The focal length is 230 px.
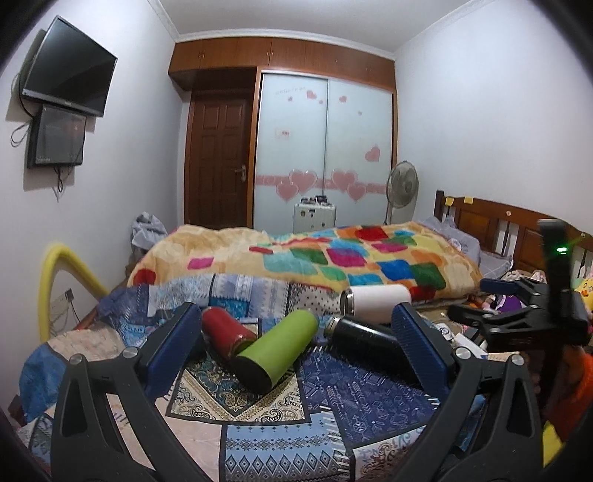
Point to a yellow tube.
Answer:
(46, 281)

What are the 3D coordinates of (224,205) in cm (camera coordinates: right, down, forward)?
(-92.5, -42.2, 276.7)

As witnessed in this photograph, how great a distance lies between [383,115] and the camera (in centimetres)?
215.9

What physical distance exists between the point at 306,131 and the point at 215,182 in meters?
1.309

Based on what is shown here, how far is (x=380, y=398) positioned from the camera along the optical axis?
24.6cm

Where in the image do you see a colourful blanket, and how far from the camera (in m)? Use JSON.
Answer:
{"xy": [333, 259], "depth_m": 0.909}

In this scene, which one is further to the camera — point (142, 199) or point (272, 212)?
point (272, 212)

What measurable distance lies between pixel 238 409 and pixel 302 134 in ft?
7.546

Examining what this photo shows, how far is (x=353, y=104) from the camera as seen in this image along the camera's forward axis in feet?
6.876

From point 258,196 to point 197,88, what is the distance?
5.723 ft

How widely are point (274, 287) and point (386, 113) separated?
2.417 metres

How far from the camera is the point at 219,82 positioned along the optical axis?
7.107 ft

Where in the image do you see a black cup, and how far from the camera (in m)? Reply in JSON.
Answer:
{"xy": [367, 342], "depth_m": 0.318}

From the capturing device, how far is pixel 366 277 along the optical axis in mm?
812

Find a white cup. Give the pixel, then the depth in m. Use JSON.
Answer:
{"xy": [378, 302], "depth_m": 0.409}

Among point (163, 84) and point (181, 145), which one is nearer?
point (163, 84)

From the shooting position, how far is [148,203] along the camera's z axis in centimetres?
184.5

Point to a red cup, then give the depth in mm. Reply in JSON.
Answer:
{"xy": [226, 332], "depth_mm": 320}

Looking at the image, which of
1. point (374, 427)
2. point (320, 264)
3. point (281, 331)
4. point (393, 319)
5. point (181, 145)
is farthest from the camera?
point (181, 145)

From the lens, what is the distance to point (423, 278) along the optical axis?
83.5 centimetres

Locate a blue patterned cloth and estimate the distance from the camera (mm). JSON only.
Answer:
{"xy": [370, 393], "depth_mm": 258}

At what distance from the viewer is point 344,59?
6.299ft

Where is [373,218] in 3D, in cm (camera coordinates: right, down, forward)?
(84.7, -22.1, 241.9)
